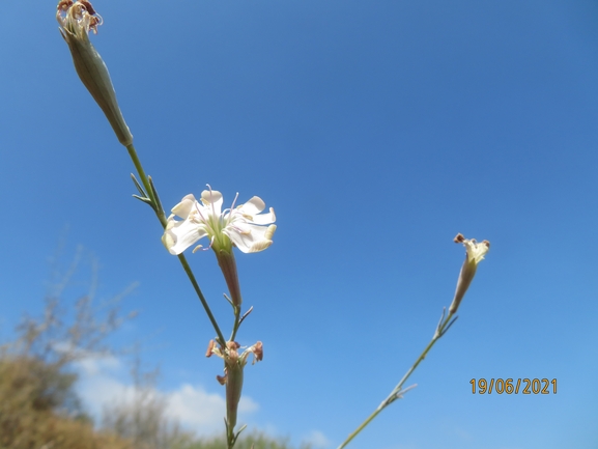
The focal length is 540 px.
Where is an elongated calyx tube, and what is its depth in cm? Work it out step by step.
Pixel: (467, 267)
Edges: (454, 312), (475, 240)
Size in pixels = √((475 - 454)² + (312 - 240)²) = 75 px
True size ≈ 1.8 cm
Depth = focal length × true size / size in pixels = 540 × 1.8 / 75 = 13.0 cm
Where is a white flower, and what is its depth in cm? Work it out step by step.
Pixel: (219, 224)
Edges: (167, 224), (275, 226)
Size in pixels = √((275 - 167)² + (226 - 224)²) = 108 px
True size ≈ 2.2 cm
Depth = focal length × true size / size in pixels = 540 × 2.2 / 108 = 11.0 cm
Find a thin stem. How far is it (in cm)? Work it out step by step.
Pixel: (180, 257)
Edges: (129, 145), (224, 346)
Size in pixels = √((224 - 129)² + (346 - 145)²) = 222 px
True size ≈ 3.9 cm
Depth = focal length × true size / size in pixels = 540 × 3.9 / 222 = 9.5 cm
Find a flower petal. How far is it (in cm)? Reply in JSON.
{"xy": [251, 237], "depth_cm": 10.7}
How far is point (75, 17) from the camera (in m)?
0.09
